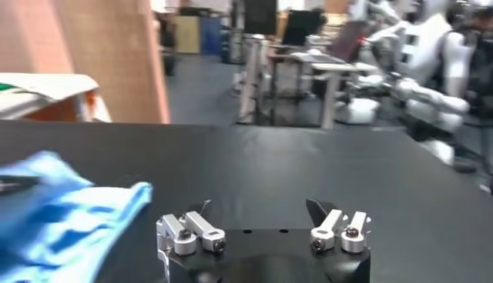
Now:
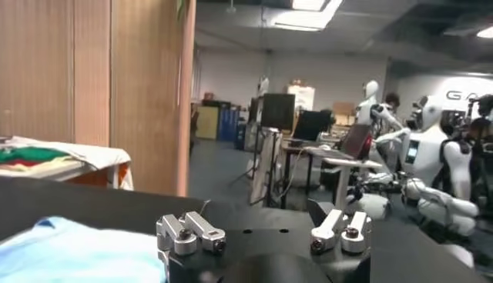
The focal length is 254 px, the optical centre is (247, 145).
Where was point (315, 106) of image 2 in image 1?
[306, 4]
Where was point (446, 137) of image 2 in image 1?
[448, 28]
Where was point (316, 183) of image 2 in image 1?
[306, 91]
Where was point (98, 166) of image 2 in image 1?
[56, 97]
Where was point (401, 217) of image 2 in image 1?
[390, 119]
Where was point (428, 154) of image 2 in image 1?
[425, 50]
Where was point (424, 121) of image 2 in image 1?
[425, 11]
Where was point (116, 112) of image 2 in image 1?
[70, 30]
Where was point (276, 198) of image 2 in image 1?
[265, 111]
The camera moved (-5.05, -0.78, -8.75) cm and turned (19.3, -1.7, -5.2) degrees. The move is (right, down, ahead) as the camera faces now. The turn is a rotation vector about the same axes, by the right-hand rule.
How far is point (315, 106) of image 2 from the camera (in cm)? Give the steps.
In image 1: (306, 4)
Lens distortion: small
With the camera's turn undone = (306, 4) rotated by (-19.3, 1.7, 5.2) degrees = (315, 106)
Shift in x = 315 - 315 = 0 px, too small to triangulate
Depth ≈ 703.2 cm
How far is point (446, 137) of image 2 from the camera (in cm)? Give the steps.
In image 1: (448, 28)
Lens distortion: small
With the camera's turn undone = (448, 28) rotated by (-19.3, 1.7, 5.2) degrees = (449, 137)
Shift in x = 449 - 446 = 3 px, too small to triangulate
Depth ≈ 158.8 cm
